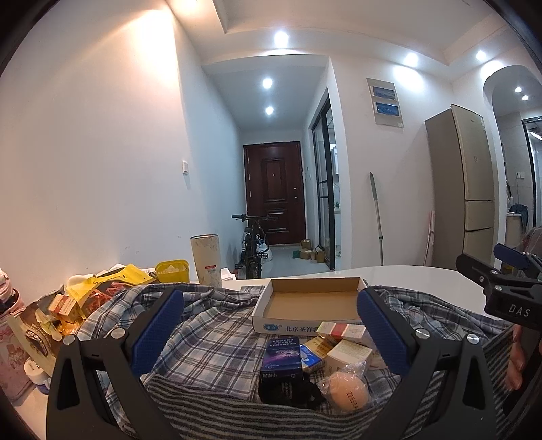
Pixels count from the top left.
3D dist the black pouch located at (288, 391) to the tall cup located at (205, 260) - 16.8 inches
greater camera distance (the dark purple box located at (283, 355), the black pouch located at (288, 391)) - The dark purple box
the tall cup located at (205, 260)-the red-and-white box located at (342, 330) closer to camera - The red-and-white box
